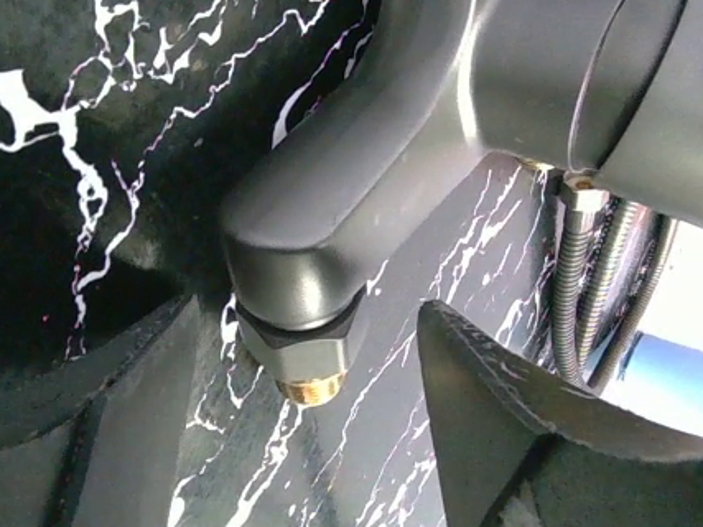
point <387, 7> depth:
137 mm
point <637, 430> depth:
78 mm
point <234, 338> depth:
169 mm
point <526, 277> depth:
342 mm
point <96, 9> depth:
106 mm
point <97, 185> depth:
119 mm
